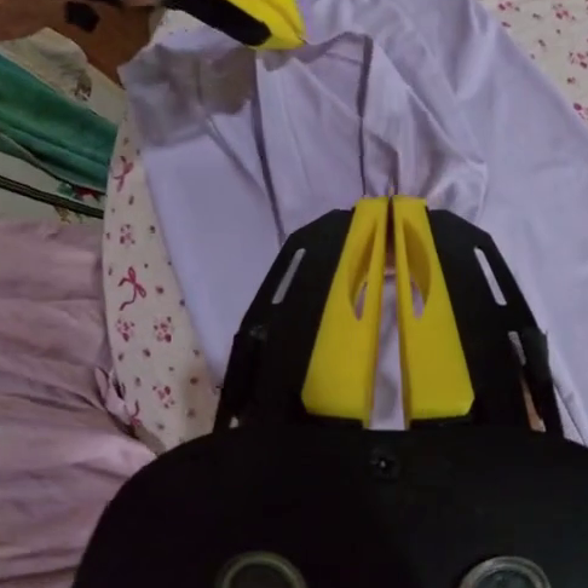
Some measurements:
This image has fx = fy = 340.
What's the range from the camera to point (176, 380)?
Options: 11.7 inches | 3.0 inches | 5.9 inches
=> 11.7 inches
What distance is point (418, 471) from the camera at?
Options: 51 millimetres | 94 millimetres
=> 51 millimetres
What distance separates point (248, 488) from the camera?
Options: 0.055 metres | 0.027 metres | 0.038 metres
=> 0.055 metres
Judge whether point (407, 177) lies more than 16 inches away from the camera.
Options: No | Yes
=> No
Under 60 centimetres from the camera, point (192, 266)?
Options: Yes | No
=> Yes
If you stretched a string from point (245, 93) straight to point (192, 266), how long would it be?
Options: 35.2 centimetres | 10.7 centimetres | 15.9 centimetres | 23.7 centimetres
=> 15.9 centimetres
